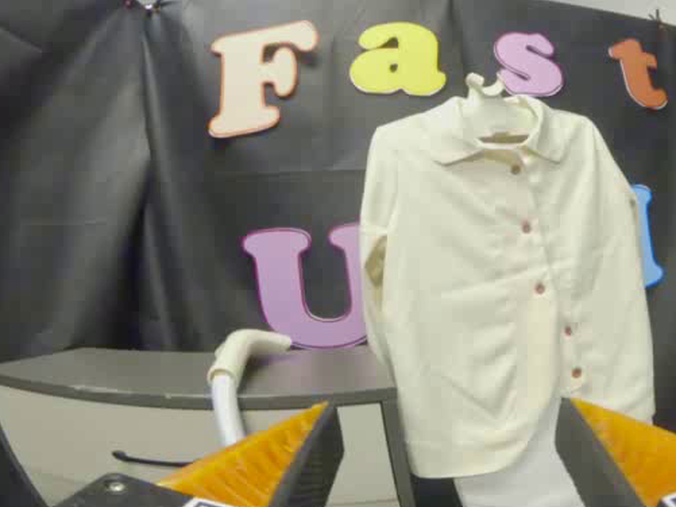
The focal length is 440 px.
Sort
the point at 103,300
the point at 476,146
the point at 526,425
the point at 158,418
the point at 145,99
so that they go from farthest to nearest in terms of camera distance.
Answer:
the point at 145,99
the point at 103,300
the point at 476,146
the point at 526,425
the point at 158,418

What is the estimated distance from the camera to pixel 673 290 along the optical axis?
867mm

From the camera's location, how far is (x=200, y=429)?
409 mm

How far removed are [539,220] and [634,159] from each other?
651 mm

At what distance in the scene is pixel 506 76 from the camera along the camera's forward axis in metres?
0.974

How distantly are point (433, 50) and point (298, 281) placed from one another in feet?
2.345

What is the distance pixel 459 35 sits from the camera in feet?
3.275

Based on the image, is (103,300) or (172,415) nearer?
(172,415)

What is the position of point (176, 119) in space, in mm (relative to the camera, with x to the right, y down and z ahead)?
(-391, -338, 936)

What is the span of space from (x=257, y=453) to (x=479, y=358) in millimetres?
468

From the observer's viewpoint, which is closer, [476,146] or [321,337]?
[476,146]

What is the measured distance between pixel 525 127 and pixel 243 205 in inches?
23.40

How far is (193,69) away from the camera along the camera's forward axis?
0.947 metres

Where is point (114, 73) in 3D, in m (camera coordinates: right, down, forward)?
(-0.545, -0.441, 0.844)

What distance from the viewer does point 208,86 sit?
0.945 metres

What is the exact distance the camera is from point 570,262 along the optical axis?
1.848 feet

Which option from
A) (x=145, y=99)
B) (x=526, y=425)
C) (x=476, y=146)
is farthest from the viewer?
(x=145, y=99)

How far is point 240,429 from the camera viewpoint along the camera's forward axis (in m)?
0.381

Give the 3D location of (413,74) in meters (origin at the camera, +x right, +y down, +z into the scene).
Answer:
(0.163, -0.488, 0.963)

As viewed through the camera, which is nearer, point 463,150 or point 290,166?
point 463,150

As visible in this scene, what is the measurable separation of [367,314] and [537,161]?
1.173ft

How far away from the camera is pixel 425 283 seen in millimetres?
556

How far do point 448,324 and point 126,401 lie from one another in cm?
40.2
